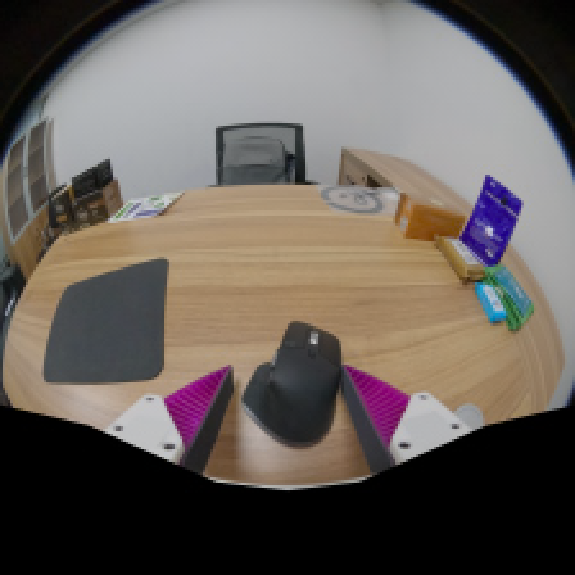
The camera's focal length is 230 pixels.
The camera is 20.7 cm above the tabletop.
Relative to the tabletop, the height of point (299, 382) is 4.8 cm.
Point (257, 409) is 1.9 cm above the tabletop.
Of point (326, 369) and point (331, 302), point (331, 302) is lower.
